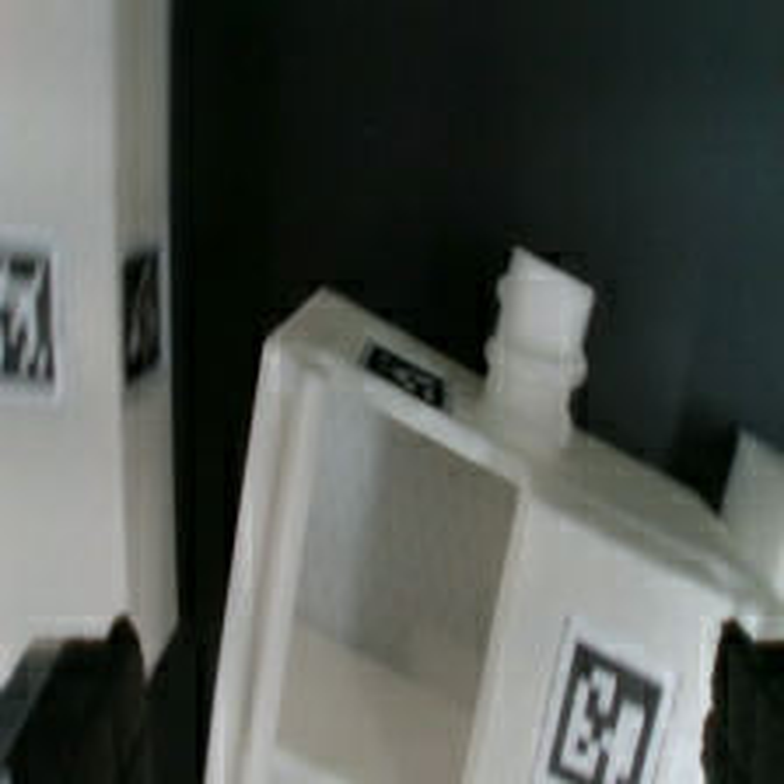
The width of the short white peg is 2.2 cm.
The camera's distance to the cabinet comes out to 17.9 cm.
